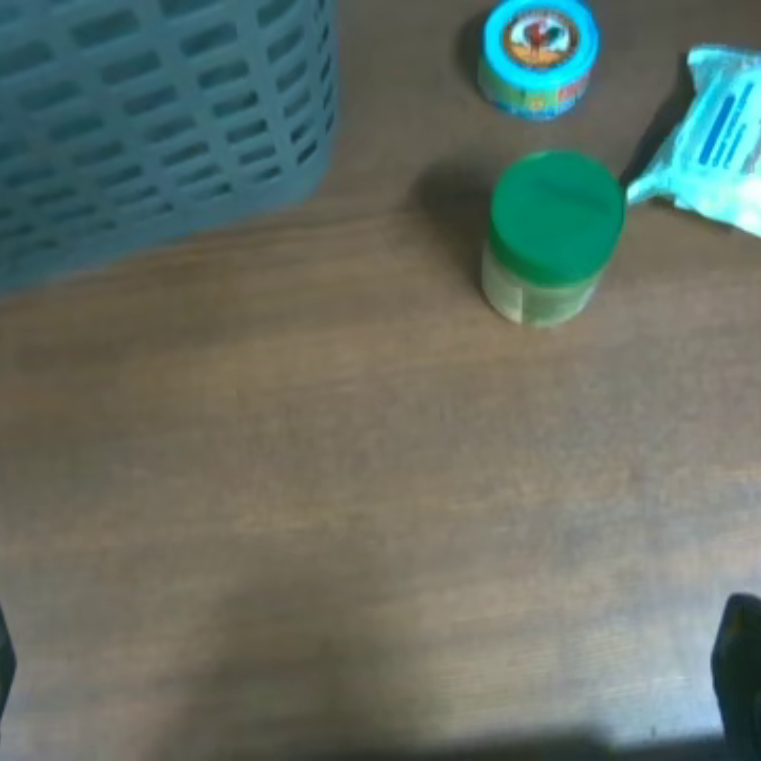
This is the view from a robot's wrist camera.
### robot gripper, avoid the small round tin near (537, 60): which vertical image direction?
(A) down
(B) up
A

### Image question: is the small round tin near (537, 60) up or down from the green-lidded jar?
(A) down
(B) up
B

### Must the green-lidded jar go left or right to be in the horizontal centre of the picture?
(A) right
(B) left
B

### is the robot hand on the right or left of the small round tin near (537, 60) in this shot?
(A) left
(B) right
A

